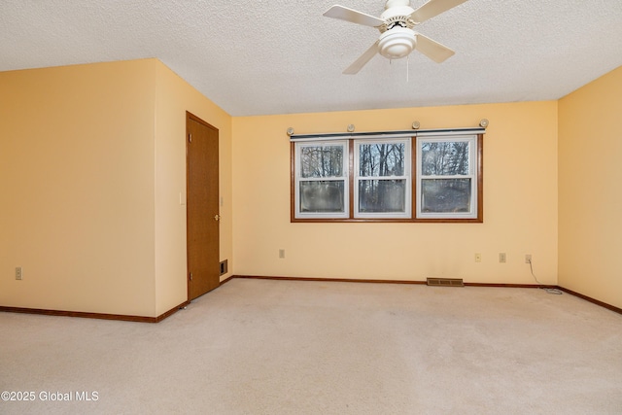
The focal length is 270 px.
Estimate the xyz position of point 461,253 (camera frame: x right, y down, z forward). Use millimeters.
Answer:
(2057, 626, 3680)

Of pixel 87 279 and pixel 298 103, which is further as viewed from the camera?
pixel 298 103

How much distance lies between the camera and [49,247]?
2.69m

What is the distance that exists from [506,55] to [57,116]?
14.2 feet

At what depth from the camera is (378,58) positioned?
99.9 inches

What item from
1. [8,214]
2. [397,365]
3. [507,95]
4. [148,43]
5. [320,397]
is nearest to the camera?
[320,397]

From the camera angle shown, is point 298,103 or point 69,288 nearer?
point 69,288

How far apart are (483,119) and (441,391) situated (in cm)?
343

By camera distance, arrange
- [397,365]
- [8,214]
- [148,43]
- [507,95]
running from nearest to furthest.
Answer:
[397,365]
[148,43]
[8,214]
[507,95]

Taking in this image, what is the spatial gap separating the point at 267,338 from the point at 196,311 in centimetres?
102

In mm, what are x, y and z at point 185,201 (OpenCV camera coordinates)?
(-1399, -65, 2984)

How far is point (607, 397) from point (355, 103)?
3.44 meters

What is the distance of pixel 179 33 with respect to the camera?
2.14 metres

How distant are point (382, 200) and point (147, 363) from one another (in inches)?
126

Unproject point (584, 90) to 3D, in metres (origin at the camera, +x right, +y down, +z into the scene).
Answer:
(3.16, -1.35, 3.11)

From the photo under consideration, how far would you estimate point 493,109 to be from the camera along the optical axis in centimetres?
362

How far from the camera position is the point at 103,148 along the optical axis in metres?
2.58

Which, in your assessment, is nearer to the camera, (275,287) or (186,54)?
(186,54)

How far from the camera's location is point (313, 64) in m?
2.63

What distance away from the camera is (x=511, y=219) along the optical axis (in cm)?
360

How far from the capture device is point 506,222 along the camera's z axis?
3607 millimetres

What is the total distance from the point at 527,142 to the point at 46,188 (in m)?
5.62

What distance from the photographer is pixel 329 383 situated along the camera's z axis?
1.65m
